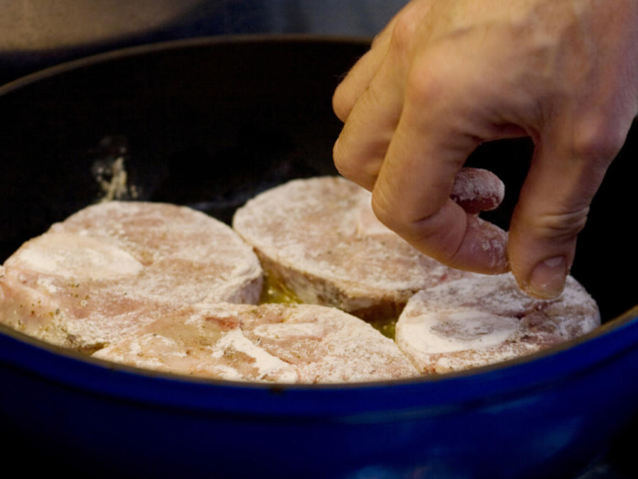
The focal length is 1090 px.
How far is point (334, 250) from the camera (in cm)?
41.9
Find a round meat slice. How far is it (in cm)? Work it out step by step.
Location: (263, 345)
Endpoints: (93, 354), (401, 351)
Span in pixels = √((401 − 93)² + (354 − 351)²) = 308 px
Actual span ≈ 9.8 cm
Depth = focal length × actual span / span in pixels = 1090 × 9.8 / 308 = 34.7 cm
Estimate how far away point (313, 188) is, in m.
0.464
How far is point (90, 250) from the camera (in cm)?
40.4
